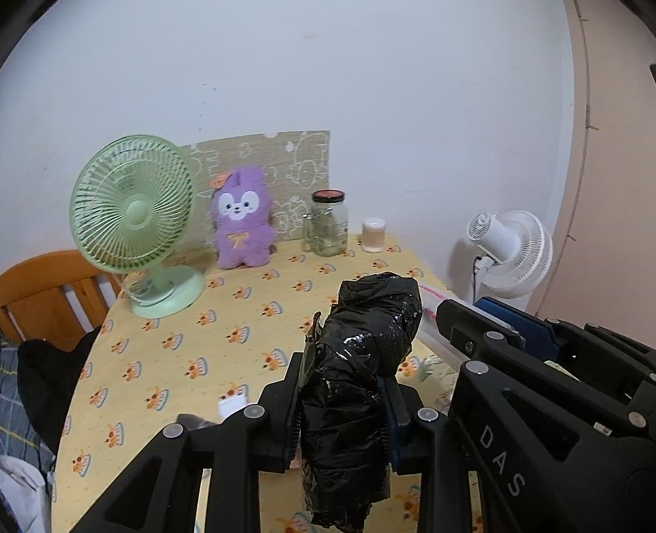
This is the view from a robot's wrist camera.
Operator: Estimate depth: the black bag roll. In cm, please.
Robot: 8.5cm
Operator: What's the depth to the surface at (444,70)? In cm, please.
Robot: 56.7cm
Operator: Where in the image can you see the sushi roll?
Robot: not in the image
